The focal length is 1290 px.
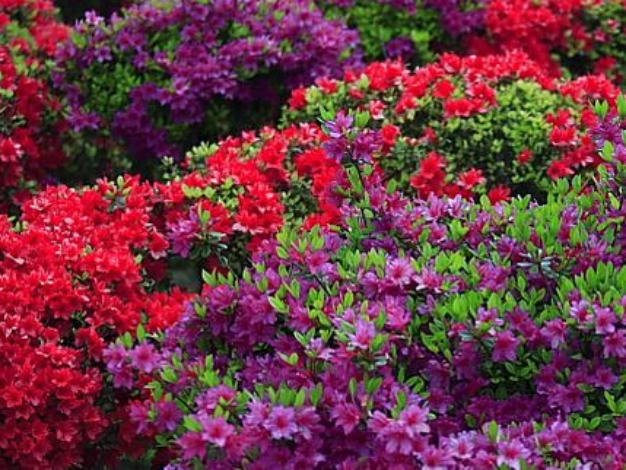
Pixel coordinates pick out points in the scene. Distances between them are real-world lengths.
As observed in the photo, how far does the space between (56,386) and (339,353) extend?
2.95 ft

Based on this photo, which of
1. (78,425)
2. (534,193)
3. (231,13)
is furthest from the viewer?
(231,13)

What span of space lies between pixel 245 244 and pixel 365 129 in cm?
56

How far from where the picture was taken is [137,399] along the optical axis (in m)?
3.49

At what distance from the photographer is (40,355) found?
11.3 feet

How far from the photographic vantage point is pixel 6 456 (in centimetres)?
344

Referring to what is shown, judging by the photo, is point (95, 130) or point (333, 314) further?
point (95, 130)

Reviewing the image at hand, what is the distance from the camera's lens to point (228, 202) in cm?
401

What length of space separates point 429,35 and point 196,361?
2567mm

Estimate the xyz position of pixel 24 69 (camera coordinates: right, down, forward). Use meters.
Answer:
(-1.09, -0.62, 5.08)

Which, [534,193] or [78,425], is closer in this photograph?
[78,425]

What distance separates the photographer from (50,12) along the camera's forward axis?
5865 millimetres

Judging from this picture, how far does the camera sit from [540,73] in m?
4.57

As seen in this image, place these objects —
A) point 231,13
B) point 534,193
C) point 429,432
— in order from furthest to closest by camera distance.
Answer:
point 231,13 > point 534,193 > point 429,432

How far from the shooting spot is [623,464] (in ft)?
8.82

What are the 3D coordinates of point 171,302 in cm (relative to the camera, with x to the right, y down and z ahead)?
(-40, 19, 369)

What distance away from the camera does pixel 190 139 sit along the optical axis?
17.0 ft

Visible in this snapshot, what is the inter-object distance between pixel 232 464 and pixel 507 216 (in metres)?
1.01

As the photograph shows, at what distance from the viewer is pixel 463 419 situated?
2957 millimetres

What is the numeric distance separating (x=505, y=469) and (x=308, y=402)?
18.2 inches

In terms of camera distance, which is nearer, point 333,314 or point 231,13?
point 333,314

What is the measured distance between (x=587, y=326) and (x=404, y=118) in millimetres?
1544

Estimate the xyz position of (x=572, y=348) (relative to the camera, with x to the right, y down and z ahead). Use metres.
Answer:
(0.60, 0.26, 2.95)
